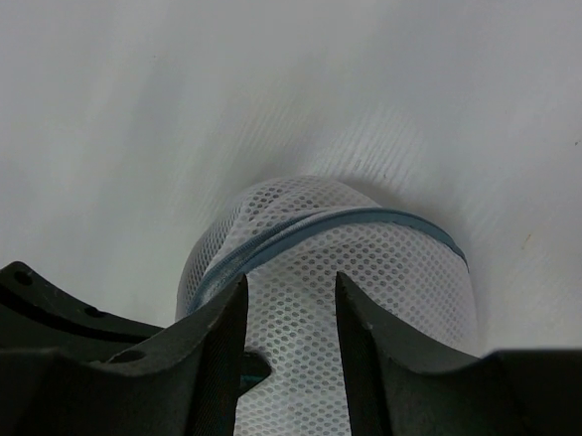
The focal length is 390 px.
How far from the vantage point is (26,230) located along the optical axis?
15.60 inches

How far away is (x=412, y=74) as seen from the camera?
22.6 cm

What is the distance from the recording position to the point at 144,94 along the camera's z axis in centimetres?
31.3

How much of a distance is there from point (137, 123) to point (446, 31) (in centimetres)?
23.7

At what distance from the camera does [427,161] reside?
226 millimetres

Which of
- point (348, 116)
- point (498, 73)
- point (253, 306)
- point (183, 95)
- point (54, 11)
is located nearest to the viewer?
point (253, 306)

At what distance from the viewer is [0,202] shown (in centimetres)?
41.2

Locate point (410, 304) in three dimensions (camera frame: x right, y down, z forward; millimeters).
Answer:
(53, 38, 170)

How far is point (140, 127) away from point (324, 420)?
261 mm

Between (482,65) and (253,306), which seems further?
(482,65)

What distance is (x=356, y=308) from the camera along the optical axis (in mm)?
105

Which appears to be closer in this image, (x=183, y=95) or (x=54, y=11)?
(x=183, y=95)

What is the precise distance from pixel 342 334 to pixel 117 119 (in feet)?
0.943

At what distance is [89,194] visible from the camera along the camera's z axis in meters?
0.351

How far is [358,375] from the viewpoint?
93mm

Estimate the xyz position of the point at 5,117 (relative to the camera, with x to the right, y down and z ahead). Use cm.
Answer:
(-29.0, -10.2, 39.5)

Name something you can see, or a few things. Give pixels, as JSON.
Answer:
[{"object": "mesh dome", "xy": [366, 275]}]

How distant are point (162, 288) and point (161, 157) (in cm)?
10.8
